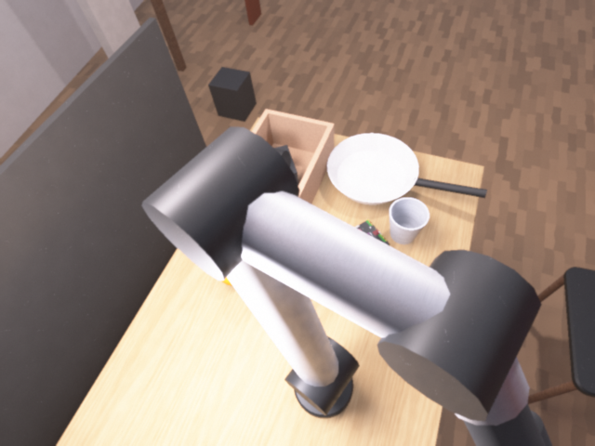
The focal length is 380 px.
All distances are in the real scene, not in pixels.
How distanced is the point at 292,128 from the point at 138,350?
2.228ft

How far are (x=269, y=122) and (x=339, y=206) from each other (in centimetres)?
31.5

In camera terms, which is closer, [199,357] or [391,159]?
[199,357]

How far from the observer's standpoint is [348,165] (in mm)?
1071

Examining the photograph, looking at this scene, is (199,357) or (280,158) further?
(199,357)

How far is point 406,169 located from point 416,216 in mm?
179

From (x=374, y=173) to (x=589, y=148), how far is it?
1.924m

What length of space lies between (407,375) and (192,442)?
1.942 ft

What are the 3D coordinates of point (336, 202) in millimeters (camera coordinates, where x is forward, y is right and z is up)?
(1012, 103, 56)

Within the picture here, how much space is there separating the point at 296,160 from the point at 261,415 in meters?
0.667

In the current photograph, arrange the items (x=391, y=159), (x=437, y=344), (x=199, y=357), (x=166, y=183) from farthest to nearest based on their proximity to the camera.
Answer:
(x=391, y=159) > (x=199, y=357) > (x=166, y=183) > (x=437, y=344)

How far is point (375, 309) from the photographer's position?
0.285m

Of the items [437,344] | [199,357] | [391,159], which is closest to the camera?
[437,344]

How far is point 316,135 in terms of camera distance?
3.422 ft

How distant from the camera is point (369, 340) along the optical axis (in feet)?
2.663

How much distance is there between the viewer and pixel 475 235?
1968mm

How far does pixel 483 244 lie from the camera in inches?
76.22

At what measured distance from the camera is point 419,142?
234.1 cm

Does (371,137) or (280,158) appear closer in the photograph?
(280,158)

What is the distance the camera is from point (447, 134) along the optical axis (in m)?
2.360

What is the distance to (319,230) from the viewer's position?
292 mm

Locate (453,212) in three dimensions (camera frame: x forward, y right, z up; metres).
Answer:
(0.967, 0.398, 0.027)

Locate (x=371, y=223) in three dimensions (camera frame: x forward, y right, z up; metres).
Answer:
(0.933, 0.182, -0.001)
